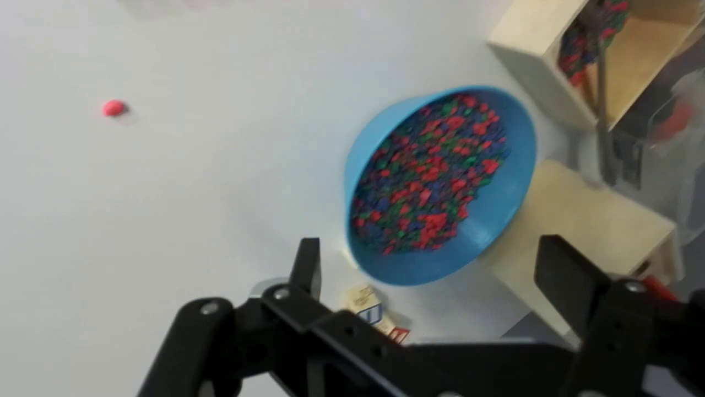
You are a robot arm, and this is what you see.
Seen from the camera, the box at 534,27 lies at a depth of 31.1 cm.
Seen from the camera, the metal utensil at 601,81 lies at a depth of 34.7 cm.
Seen from the camera, point 449,224 lies at a depth of 36.7 cm.
Seen from the camera, point 454,285 lies at a depth of 50.5 cm.
